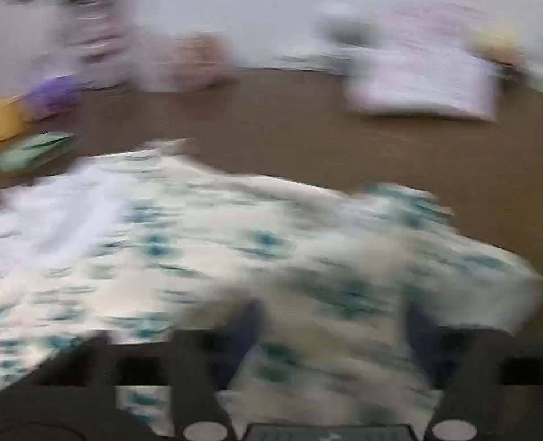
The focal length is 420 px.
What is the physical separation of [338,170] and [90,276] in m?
0.240

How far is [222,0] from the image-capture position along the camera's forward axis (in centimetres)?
85.0

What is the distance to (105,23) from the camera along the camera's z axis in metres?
0.966

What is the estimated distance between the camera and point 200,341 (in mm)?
96

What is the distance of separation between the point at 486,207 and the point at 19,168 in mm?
627

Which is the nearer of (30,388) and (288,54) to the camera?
(30,388)

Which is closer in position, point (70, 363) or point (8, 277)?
point (70, 363)

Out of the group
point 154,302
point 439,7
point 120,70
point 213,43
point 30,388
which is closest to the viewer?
point 30,388

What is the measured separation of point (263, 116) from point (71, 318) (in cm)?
39.1

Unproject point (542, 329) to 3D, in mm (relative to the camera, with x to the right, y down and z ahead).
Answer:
(148, 63, 197)

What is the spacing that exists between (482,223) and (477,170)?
0.087 m

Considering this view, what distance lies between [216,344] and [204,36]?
82.9cm

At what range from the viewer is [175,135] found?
1.865ft

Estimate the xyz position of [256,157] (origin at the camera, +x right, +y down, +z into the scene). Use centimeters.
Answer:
(-1.7, -6.8, 45.7)

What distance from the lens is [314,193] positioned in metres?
0.295

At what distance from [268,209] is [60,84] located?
2.746 feet

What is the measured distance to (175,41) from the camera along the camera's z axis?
774mm

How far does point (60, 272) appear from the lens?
314 mm

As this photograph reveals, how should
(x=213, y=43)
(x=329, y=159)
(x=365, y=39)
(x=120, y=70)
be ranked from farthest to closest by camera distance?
(x=120, y=70) > (x=213, y=43) > (x=365, y=39) > (x=329, y=159)

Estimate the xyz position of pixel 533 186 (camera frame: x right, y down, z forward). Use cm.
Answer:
(22.5, -2.9, 31.7)

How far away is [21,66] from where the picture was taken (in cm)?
85.4

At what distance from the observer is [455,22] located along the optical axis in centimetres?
52.6

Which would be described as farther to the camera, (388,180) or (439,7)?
(439,7)
